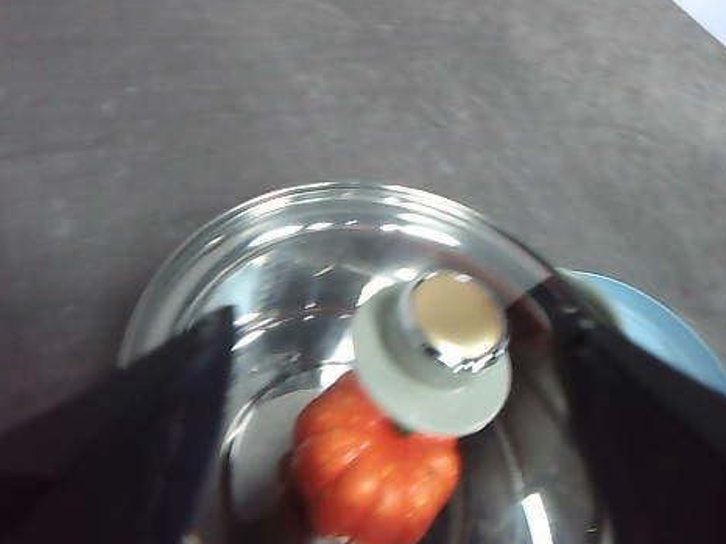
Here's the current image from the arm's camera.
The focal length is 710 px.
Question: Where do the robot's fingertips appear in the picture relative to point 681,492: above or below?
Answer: above

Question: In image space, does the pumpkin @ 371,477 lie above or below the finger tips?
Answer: below

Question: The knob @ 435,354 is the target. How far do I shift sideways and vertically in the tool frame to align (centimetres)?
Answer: 1.4 centimetres to the right / 7.7 centimetres down

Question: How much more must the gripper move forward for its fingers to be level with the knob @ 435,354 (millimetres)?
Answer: roughly 105 millimetres

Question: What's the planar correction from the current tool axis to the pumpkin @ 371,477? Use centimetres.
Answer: 1.1 centimetres to the left / 15.7 centimetres down

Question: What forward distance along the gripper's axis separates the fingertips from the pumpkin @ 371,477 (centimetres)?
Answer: roughly 13.0 centimetres

